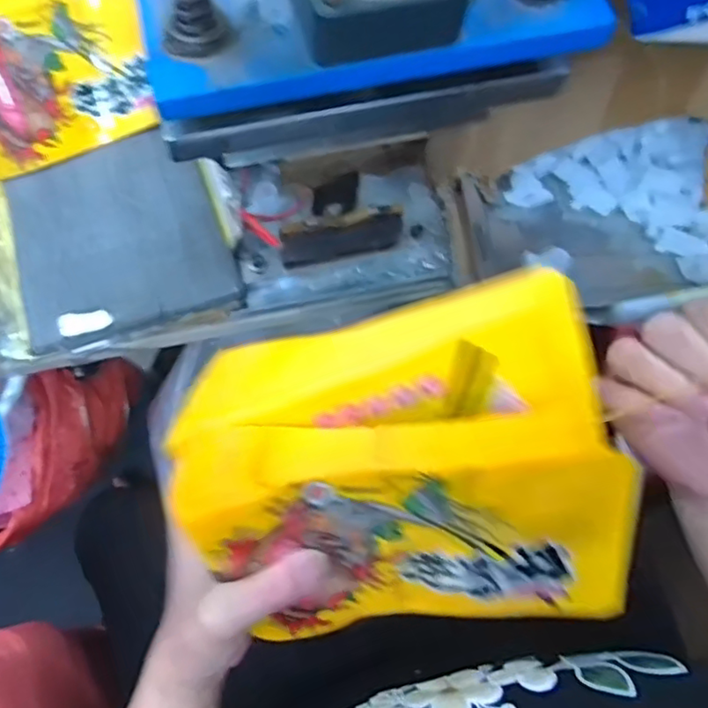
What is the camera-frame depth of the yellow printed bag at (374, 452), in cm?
28.5
